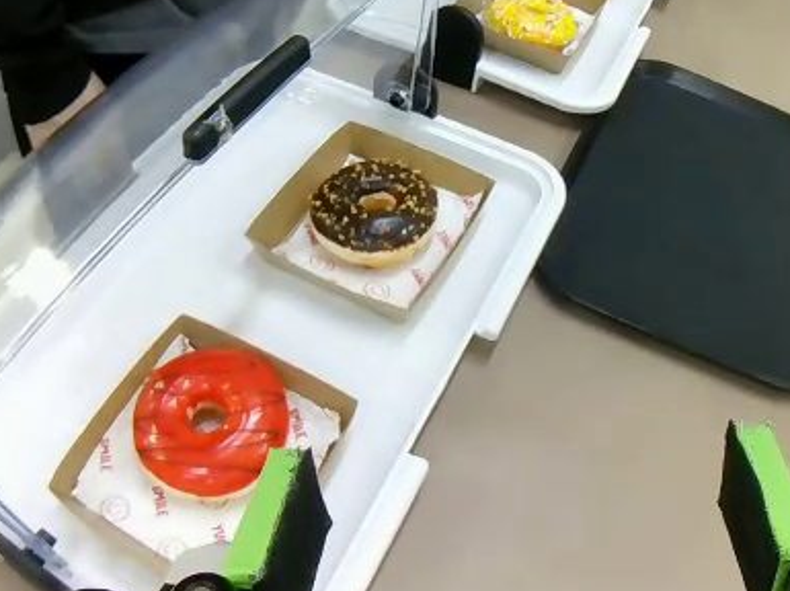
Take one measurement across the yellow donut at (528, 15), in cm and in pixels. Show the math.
True size ~ 8.9 cm
Edges: (488, 7), (575, 24)
Size in pixels = sqrt((575 - 488)**2 + (24 - 7)**2) = 89 px
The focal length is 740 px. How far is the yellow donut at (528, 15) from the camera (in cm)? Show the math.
Depth = focal length * true size / size in pixels = 740 * 8.9 / 89 = 74.0 cm
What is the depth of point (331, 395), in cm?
43.5
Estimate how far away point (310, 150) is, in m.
0.604
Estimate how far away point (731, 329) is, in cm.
55.0
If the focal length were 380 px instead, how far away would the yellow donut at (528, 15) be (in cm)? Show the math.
Depth = focal length * true size / size in pixels = 380 * 8.9 / 89 = 38.0 cm
